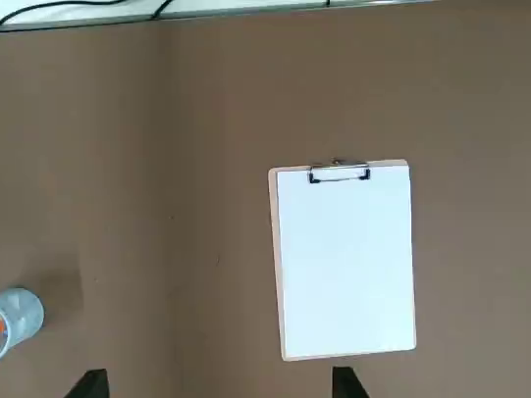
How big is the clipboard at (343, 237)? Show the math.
True span ~ 31.3 cm
Edges: (338, 160), (351, 355)
Span in pixels = sqrt((351 - 338)**2 + (355 - 160)**2) = 195 px
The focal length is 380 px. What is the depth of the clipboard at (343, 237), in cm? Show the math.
Distance = focal length * true span / span in pixels = 380 * 31.3 / 195 = 61.0 cm
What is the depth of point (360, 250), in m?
0.60
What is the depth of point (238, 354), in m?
0.61
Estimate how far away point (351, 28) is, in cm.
58.8
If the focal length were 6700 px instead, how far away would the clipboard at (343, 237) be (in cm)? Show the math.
Distance = focal length * true span / span in pixels = 6700 * 31.3 / 195 = 1075.4 cm
